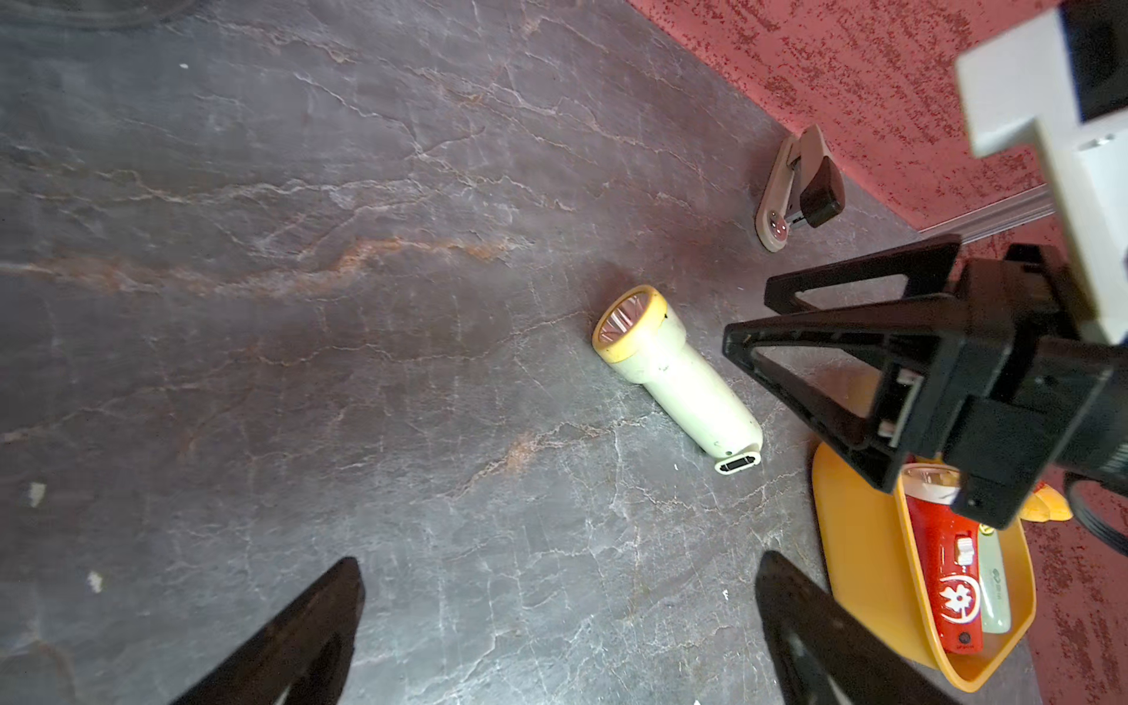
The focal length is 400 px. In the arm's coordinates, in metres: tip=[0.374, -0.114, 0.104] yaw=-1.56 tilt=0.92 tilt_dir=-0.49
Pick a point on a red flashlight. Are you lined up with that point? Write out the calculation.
Red flashlight: at (943, 573)
Spot straight below the gripper: (447, 534)
Gap right in the image ≈ 0.327 m
Gap up in the image ≈ -0.039 m
Image right, in the arm's axes = (cos(yaw), sin(yaw)) = (cos(-1.56), sin(-1.56)) = (0.011, -1.000)
Image up, in the arm's axes = (-sin(yaw), cos(yaw)) = (1.000, 0.011)
Move = gap right × image right + gap up × image up = 0.327 × (0.011, -1.000) + (-0.039) × (1.000, 0.011) = (-0.035, -0.327) m
Goal = tip + move = (0.374, -0.114) + (-0.035, -0.327) = (0.339, -0.441) m
Length of the move = √((-0.035)² + (-0.327)²) = 0.329 m
Lined up (within 0.02 m)? 0.329 ≥ 0.02, so no
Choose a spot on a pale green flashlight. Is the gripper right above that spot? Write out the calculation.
Pale green flashlight: at (678, 378)
Spot straight below the gripper: (447, 534)
Gap right in the image ≈ 0.110 m
Gap up in the image ≈ 0.070 m
Image right, in the arm's axes = (cos(yaw), sin(yaw)) = (cos(-1.56), sin(-1.56)) = (0.011, -1.000)
Image up, in the arm's axes = (-sin(yaw), cos(yaw)) = (1.000, 0.011)
Move = gap right × image right + gap up × image up = 0.110 × (0.011, -1.000) + 0.070 × (1.000, 0.011) = (0.071, -0.109) m
Goal = tip + move = (0.374, -0.114) + (0.071, -0.109) = (0.445, -0.223) m
Length of the move = √(0.071² + (-0.109)²) = 0.130 m
Lined up (within 0.02 m)? 0.130 ≥ 0.02, so no
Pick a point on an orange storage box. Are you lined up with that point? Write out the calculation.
Orange storage box: at (854, 548)
Spot straight below the gripper: (447, 534)
Gap right in the image ≈ 0.282 m
Gap up in the image ≈ -0.024 m
Image right, in the arm's axes = (cos(yaw), sin(yaw)) = (cos(-1.56), sin(-1.56)) = (0.011, -1.000)
Image up, in the arm's axes = (-sin(yaw), cos(yaw)) = (1.000, 0.011)
Move = gap right × image right + gap up × image up = 0.282 × (0.011, -1.000) + (-0.024) × (1.000, 0.011) = (-0.021, -0.282) m
Goal = tip + move = (0.374, -0.114) + (-0.021, -0.282) = (0.353, -0.396) m
Length of the move = √((-0.021)² + (-0.282)²) = 0.283 m
Lined up (within 0.02 m)? 0.283 ≥ 0.02, so no
